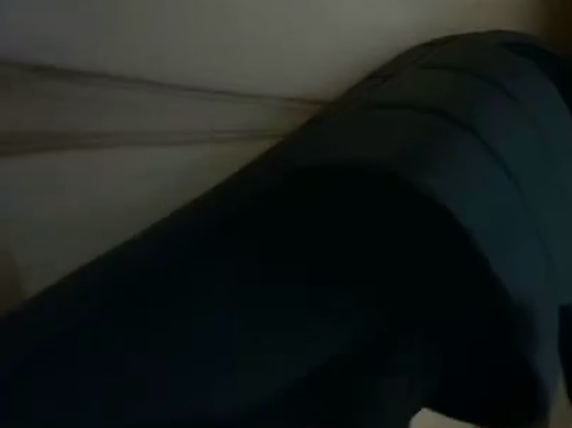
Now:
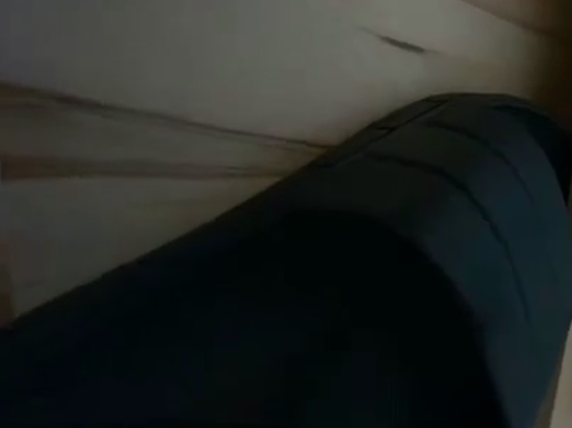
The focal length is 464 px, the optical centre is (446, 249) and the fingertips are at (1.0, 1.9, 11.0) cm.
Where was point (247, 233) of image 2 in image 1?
[247, 194]
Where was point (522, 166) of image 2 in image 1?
[532, 103]
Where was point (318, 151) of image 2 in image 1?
[316, 108]
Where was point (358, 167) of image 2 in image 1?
[356, 115]
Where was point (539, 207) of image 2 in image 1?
[553, 146]
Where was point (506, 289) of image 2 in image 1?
[523, 232]
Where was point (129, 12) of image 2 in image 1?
out of view
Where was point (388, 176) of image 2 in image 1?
[388, 120]
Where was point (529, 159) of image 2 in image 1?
[539, 95]
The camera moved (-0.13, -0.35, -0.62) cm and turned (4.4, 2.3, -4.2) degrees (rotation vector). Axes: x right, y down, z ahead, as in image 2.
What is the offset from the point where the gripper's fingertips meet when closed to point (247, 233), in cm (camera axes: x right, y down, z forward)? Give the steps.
Same point in image 1: (247, 194)
Lens distortion: small
Corrected for the turn = (247, 194) rotated by (-4.4, -2.3, 4.2) degrees = (229, 214)
Parallax in y = 214 - 233 = -19 px
Pixels from centre = 214 - 249 = -35 px
Depth = (focal length * move down - pixels from centre * move ahead) / parallax = (464 * (-0.35) - (-35) * (-0.62)) / (-19) = (-162.4 - 21.7) / (-19) = -184.1 / (-19) = 9.7 cm
Right of the camera = (x - centre x) * depth / focal length = (247 - 446) * 9.7 / 464 = -4.2 cm
Down from the camera = (y - centre y) * depth / focal length = (233 - 249) * 9.7 / 464 = -0.3 cm
From the fingertips = (right, down, depth) - fingertips = (-4.2, -0.3, 9.7) - (1.0, 1.9, 11.0) = (-5.2, -2.2, -1.3) cm
Between the fingers? no
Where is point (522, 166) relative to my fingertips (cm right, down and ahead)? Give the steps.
Same point in image 1: (532, 103)
Lens distortion: small
Corrected for the turn = (532, 103) rotated by (-4.4, -2.3, 4.2) degrees = (520, 148)
Parallax in y = 148 - 166 = -18 px
Pixels from centre = 148 - 249 = -101 px
Depth = (focal length * move down - pixels from centre * move ahead) / parallax = (464 * (-0.35) - (-101) * (-0.62)) / (-18) = (-162.4 - 62.62) / (-18) = -225.02 / (-18) = 12.5 cm
Right of the camera = (x - centre x) * depth / focal length = (522 - 446) * 12.5 / 464 = 2.0 cm
Down from the camera = (y - centre y) * depth / focal length = (166 - 249) * 12.5 / 464 = -2.2 cm
From the fingertips = (right, down, depth) - fingertips = (2.0, -2.2, 12.5) - (1.0, 1.9, 11.0) = (1.0, -4.1, 1.5) cm
Between the fingers? no
